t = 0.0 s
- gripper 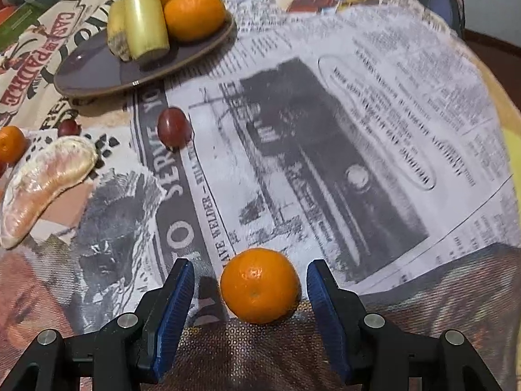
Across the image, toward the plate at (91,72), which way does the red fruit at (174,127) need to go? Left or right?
left
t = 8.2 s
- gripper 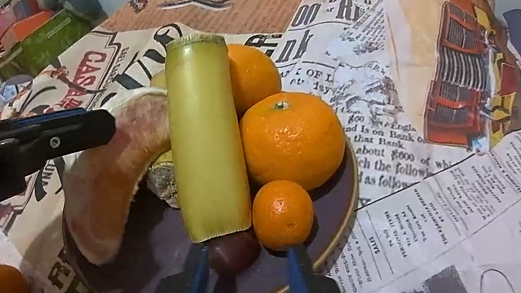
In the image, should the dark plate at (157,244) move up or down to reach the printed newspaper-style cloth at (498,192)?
up
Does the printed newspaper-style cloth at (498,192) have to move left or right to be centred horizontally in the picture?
left
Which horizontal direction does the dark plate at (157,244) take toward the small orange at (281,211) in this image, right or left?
right
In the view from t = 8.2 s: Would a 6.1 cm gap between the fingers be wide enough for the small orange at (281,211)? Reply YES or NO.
YES
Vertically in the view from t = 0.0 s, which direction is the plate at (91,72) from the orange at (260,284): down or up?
up
